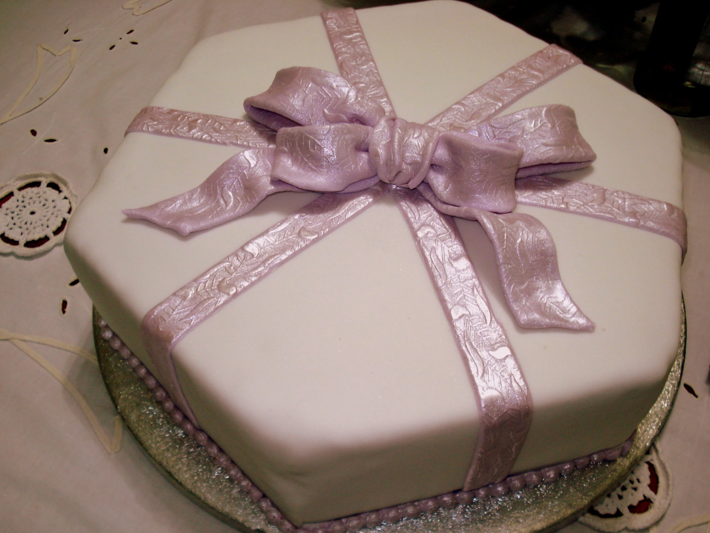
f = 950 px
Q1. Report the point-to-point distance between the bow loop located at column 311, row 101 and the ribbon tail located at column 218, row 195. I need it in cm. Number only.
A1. 6.4

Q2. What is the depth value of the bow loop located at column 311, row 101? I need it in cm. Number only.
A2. 44.6

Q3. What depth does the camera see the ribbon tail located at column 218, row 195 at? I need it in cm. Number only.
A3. 42.8

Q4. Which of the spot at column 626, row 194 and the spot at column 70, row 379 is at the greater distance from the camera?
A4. spot at column 70, row 379

